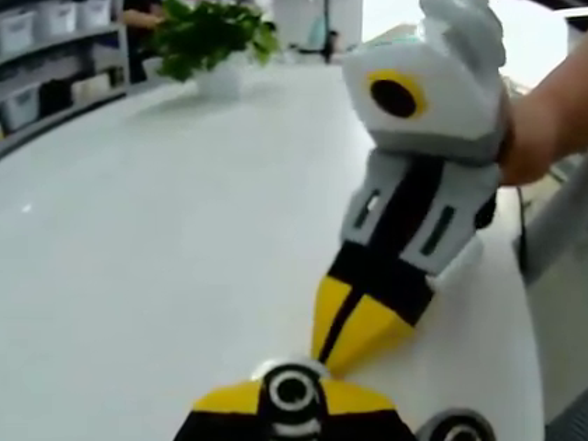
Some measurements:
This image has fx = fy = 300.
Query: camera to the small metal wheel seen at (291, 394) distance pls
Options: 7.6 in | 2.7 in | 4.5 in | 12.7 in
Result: 4.5 in
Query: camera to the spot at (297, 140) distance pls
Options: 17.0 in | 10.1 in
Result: 17.0 in
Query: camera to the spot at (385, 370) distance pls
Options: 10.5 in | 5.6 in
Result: 5.6 in
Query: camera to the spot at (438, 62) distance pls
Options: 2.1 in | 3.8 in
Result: 3.8 in
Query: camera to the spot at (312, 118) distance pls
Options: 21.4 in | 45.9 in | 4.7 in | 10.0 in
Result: 21.4 in
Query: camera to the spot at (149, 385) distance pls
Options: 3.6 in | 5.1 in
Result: 5.1 in
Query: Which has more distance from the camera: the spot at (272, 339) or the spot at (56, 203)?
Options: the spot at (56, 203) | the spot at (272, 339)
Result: the spot at (56, 203)
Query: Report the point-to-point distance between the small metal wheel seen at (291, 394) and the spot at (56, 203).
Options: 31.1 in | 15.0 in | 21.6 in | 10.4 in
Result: 15.0 in
